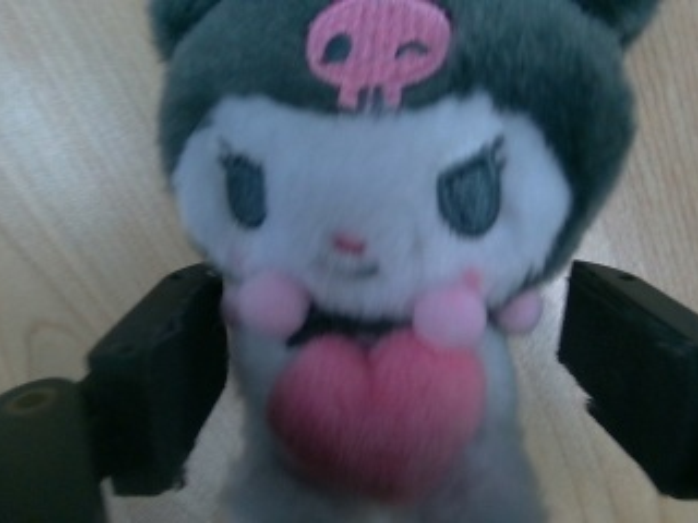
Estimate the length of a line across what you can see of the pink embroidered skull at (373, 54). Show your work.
Physical size ≈ 1.6 cm
Edges: (308, 54), (446, 54)
Size in pixels = 446 − 308 = 138 px
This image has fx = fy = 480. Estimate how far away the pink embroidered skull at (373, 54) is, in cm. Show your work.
Depth = focal length × physical size ÷ size in pixels = 480 × 1.6 ÷ 138 = 5.6 cm
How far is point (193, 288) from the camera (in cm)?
8.1
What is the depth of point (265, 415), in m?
0.063
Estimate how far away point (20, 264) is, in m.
0.113
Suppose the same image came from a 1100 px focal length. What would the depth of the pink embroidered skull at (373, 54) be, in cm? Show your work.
Depth = focal length × physical size ÷ size in pixels = 1100 × 1.6 ÷ 138 = 12.8 cm
